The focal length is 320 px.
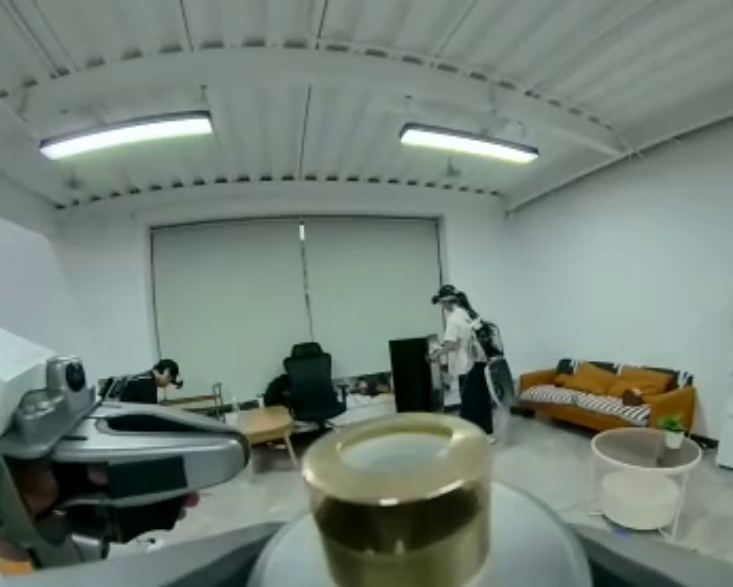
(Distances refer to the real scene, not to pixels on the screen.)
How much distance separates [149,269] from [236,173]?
5.068 ft

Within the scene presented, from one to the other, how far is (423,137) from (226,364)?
3257 mm

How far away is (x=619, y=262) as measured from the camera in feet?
9.25

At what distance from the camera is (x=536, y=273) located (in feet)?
13.45

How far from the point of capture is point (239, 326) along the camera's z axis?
3.90m

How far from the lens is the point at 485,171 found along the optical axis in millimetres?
3852

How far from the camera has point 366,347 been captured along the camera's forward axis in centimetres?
422.1

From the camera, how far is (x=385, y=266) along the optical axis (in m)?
4.38

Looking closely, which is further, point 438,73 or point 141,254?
point 141,254

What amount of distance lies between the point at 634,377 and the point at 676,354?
0.48 metres

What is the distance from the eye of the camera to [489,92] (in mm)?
2220

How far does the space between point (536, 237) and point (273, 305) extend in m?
3.58

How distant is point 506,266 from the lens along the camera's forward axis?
14.992 feet

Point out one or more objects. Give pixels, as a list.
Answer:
- bottle (411,577)

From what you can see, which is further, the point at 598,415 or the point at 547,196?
the point at 547,196

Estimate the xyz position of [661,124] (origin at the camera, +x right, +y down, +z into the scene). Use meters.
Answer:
(2.501, -1.705, 2.109)

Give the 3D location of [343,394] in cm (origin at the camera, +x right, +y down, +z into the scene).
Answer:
(-29.4, 115.7, 362.8)

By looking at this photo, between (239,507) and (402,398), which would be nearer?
(239,507)
